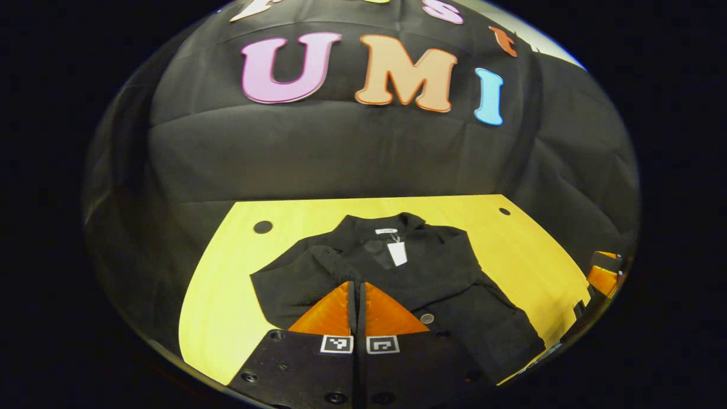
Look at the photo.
* **distance camera to the yellow table at [230, 296]:** 227 millimeters
* **3D dist the black buttoned jacket at [442, 284] to the spot at pixel [472, 273]:** 74 millimeters
* **the spot at pixel [409, 331] distance from viewpoint:** 74 millimeters
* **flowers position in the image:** not in frame
* **the white tag at [397, 253] z distance from camera:** 371 millimeters
